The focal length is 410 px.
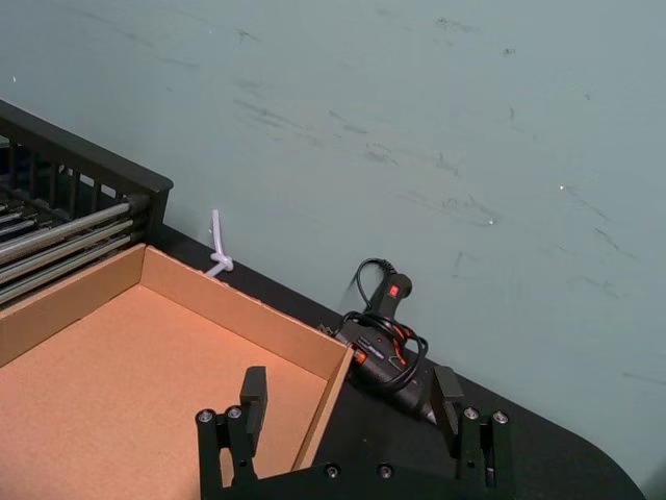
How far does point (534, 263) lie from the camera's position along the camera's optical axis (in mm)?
366

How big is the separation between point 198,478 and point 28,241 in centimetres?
17.2

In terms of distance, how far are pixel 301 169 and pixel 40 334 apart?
9.73 inches

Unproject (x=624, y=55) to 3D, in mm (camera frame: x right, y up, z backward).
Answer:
(212, 147, -297)

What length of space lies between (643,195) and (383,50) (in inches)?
9.47

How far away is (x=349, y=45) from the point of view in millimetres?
347

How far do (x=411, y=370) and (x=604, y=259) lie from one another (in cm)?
19.1

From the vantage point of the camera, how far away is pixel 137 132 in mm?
439

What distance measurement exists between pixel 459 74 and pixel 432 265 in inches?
6.63

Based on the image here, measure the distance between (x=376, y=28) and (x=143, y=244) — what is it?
264 mm

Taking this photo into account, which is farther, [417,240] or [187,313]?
[417,240]

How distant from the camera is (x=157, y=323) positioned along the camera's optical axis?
0.327m

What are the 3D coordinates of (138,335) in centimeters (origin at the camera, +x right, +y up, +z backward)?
(-14.9, -6.0, -30.8)

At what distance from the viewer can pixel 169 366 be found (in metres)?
0.295

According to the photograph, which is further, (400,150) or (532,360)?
(532,360)

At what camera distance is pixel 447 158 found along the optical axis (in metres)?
0.356

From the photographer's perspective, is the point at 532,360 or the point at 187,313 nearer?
the point at 187,313

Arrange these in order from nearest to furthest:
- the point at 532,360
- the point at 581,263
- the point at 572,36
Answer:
the point at 572,36, the point at 581,263, the point at 532,360

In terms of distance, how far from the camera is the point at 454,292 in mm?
396

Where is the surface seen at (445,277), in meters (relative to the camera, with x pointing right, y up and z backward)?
(0.106, -0.021, -0.394)

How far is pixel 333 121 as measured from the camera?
0.372 meters

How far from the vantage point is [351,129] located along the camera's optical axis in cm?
37.0

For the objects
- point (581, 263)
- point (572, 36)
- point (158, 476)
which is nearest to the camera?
point (158, 476)
